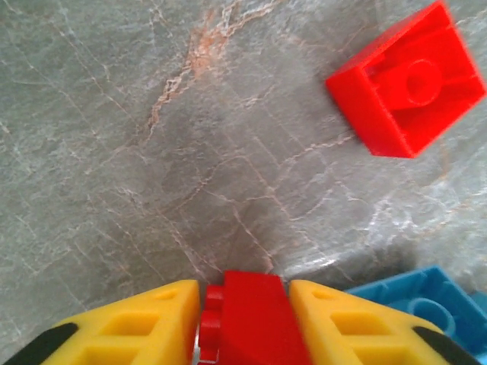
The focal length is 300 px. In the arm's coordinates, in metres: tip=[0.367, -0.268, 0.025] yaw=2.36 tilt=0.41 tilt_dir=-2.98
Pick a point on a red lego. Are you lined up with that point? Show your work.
Red lego: at (249, 331)
Spot straight below the gripper: (243, 293)
Gap right in the image ≈ -0.003 m
Gap up in the image ≈ -0.001 m
Image right, in the arm's axes = (cos(yaw), sin(yaw)) = (cos(2.36), sin(2.36)) = (-0.710, 0.704)
Image up, in the arm's axes = (-sin(yaw), cos(yaw)) = (-0.704, -0.710)
Move = gap right × image right + gap up × image up = -0.003 × (-0.710, 0.704) + (-0.001) × (-0.704, -0.710) = (0.003, -0.001) m
Target = tip + move = (0.367, -0.268) + (0.003, -0.001) = (0.370, -0.269) m
Distance to move = √(0.003² + (-0.001)²) = 0.003 m
Lined up (within 0.02 m)? 0.003 < 0.02, so yes
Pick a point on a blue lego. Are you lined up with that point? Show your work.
Blue lego: at (426, 304)
Spot straight below the gripper: (243, 293)
Gap right in the image ≈ 0.061 m
Gap up in the image ≈ -0.008 m
Image right, in the arm's axes = (cos(yaw), sin(yaw)) = (cos(2.36), sin(2.36)) = (-0.710, 0.704)
Image up, in the arm's axes = (-sin(yaw), cos(yaw)) = (-0.704, -0.710)
Move = gap right × image right + gap up × image up = 0.061 × (-0.710, 0.704) + (-0.008) × (-0.704, -0.710) = (-0.038, 0.049) m
Target = tip + move = (0.367, -0.268) + (-0.038, 0.049) = (0.329, -0.219) m
Distance to move = √((-0.038)² + 0.049²) = 0.062 m
Lined up (within 0.02 m)? 0.062 ≥ 0.02, so no
